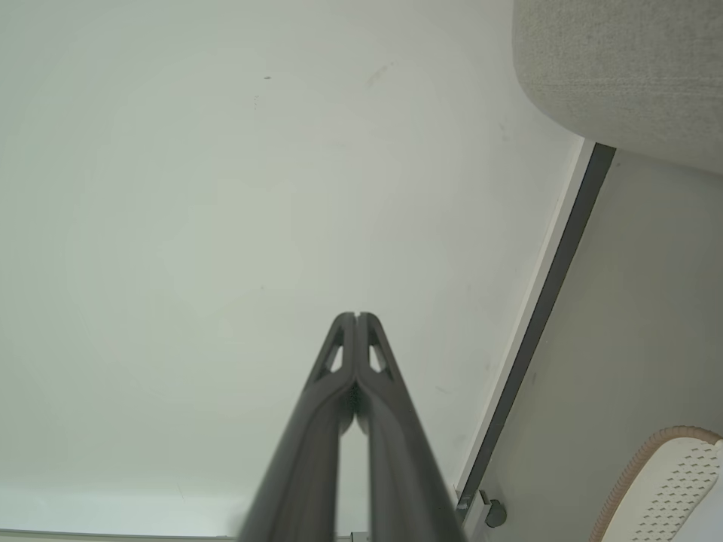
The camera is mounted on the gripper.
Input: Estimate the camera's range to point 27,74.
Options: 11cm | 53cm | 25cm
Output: 53cm
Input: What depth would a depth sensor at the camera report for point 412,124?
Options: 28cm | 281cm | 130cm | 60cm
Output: 60cm
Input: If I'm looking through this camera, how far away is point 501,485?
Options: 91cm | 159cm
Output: 91cm
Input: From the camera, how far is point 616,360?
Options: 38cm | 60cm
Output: 60cm
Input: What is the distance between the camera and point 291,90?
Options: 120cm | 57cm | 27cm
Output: 57cm
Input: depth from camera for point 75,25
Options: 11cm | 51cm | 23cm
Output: 51cm
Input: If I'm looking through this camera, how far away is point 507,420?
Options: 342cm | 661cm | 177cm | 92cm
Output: 92cm
